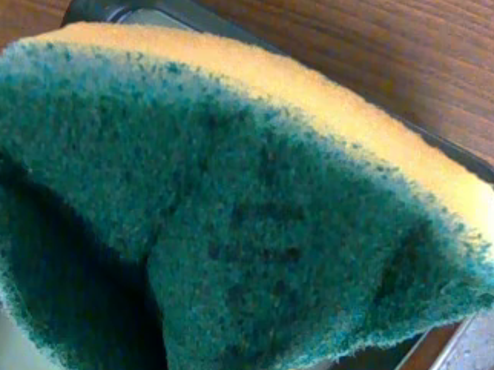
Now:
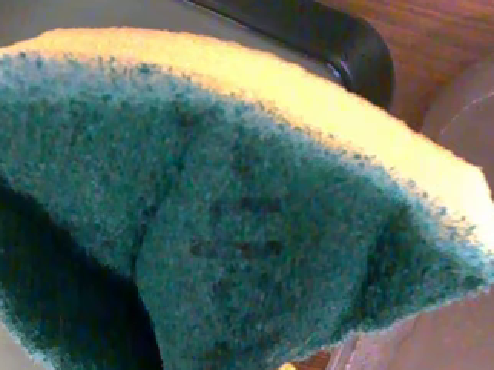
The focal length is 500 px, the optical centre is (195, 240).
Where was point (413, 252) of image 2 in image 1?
on the gripper
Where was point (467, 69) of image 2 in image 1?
out of view
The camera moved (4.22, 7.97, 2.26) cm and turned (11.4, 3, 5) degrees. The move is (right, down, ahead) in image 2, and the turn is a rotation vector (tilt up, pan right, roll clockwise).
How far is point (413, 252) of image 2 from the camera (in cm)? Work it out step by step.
Same point in image 1: it moves with the camera, so can't triangulate
Depth ≈ 6.5 cm
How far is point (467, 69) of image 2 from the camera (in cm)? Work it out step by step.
Same point in image 1: out of view, so can't triangulate
Depth ≈ 20.8 cm
